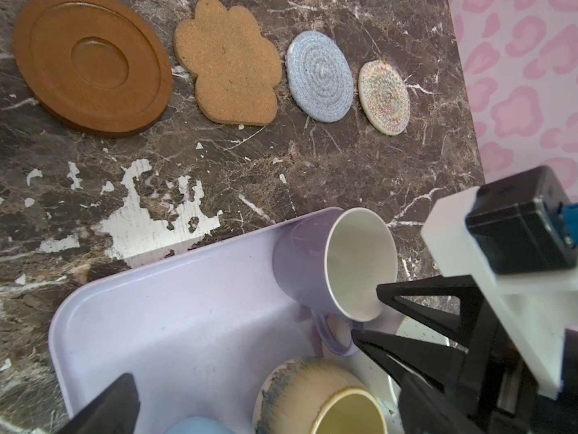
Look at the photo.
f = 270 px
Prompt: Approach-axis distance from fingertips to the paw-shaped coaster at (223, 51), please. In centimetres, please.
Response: About 26.5cm.

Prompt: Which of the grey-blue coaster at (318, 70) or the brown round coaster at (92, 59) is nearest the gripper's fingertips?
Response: The brown round coaster.

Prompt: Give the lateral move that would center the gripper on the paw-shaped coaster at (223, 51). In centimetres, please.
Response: 3.9cm left.

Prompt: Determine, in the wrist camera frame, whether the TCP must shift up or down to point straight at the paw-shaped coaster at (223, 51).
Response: Up.

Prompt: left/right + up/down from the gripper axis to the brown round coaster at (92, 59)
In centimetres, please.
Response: 13.6cm left and 10.5cm up.

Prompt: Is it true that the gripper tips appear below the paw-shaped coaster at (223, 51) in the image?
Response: Yes.

